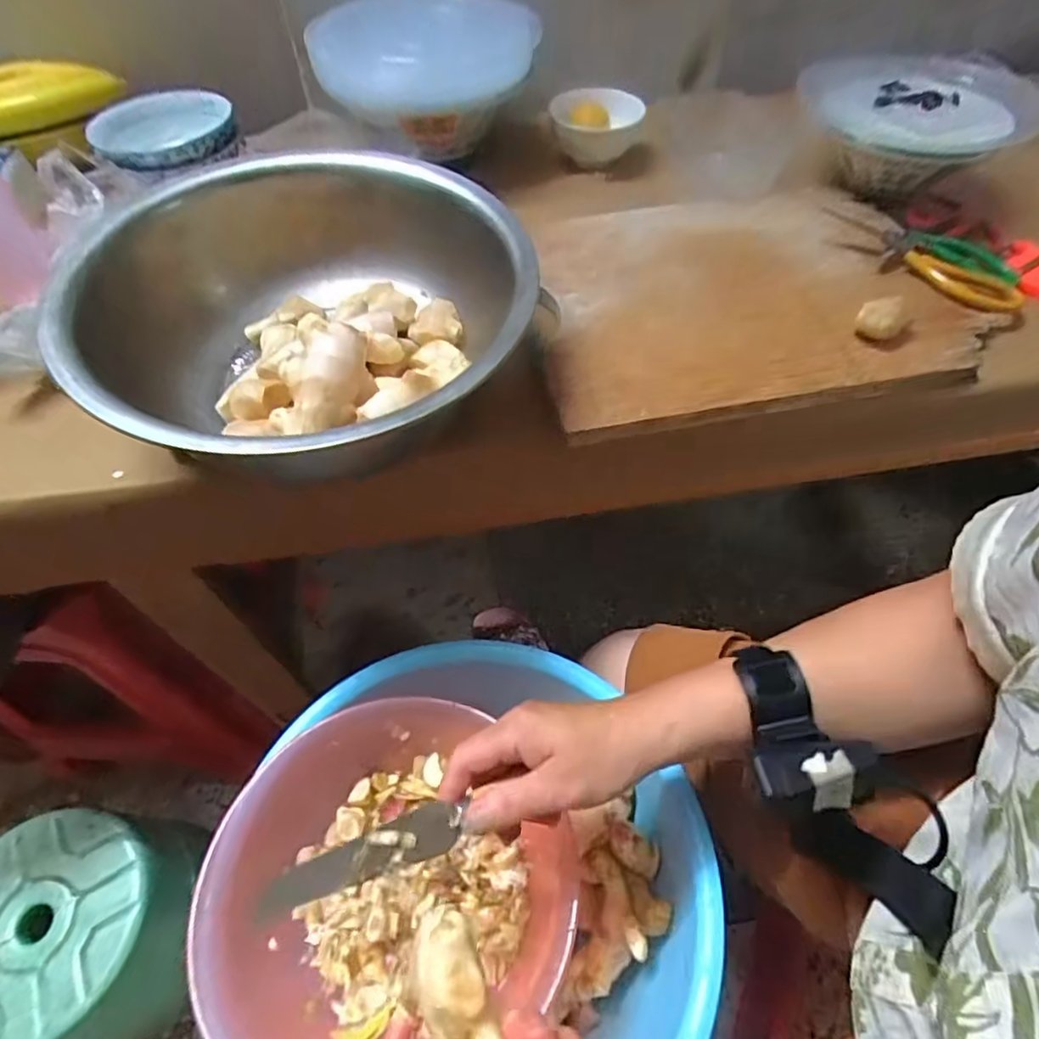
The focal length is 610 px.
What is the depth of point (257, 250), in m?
0.405
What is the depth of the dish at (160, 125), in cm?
62.3
